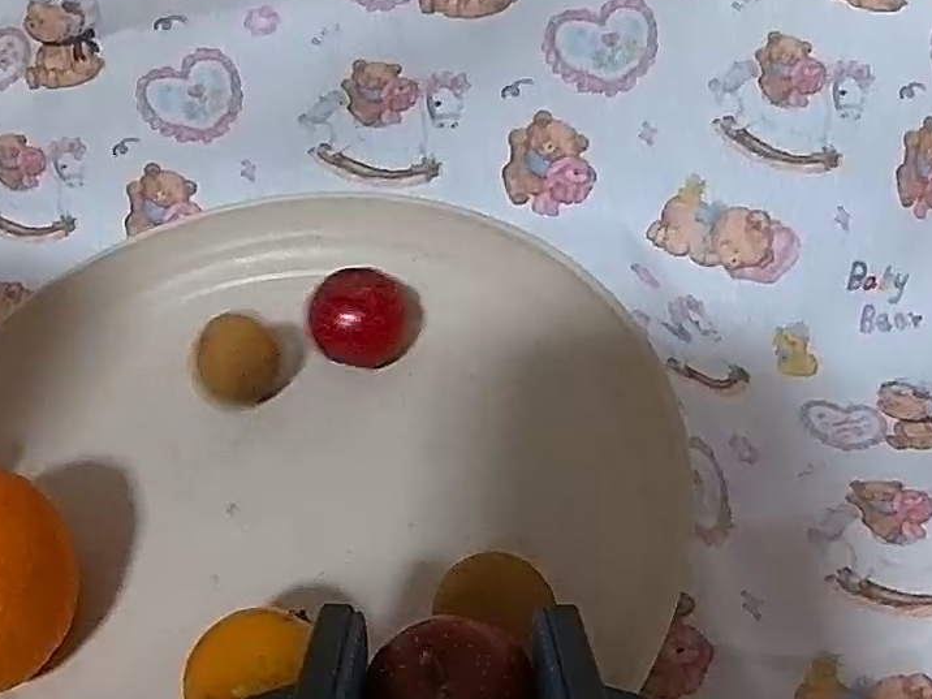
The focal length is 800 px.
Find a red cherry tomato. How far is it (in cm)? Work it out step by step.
Location: (358, 315)
Edges: (307, 317), (410, 317)
Span in the image = 410 − 307 = 103 px
Actual span ≈ 2.6 cm
Distance from the camera = focal length × actual span / span in the image = 800 × 2.6 / 103 = 20.2 cm
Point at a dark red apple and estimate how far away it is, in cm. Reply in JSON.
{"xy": [452, 685], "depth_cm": 10.4}
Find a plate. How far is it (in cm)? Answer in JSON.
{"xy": [525, 427], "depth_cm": 18.4}
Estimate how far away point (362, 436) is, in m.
0.192
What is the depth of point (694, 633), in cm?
15.6
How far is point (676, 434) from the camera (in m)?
0.156
